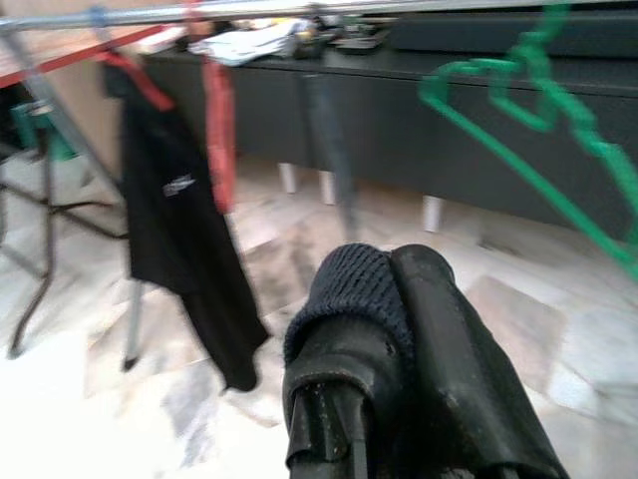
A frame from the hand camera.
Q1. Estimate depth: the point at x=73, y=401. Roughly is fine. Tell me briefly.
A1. Looking through the camera, the point at x=73, y=401 is about 104 cm away.

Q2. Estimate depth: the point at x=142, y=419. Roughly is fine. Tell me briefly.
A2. Looking through the camera, the point at x=142, y=419 is about 97 cm away.

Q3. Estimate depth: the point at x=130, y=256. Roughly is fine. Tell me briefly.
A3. Looking through the camera, the point at x=130, y=256 is about 61 cm away.

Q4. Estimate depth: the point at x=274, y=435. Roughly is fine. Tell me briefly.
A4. Looking through the camera, the point at x=274, y=435 is about 90 cm away.

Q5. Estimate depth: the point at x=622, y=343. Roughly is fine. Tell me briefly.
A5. Looking through the camera, the point at x=622, y=343 is about 95 cm away.

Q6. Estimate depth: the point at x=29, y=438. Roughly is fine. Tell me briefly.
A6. Looking through the camera, the point at x=29, y=438 is about 98 cm away.

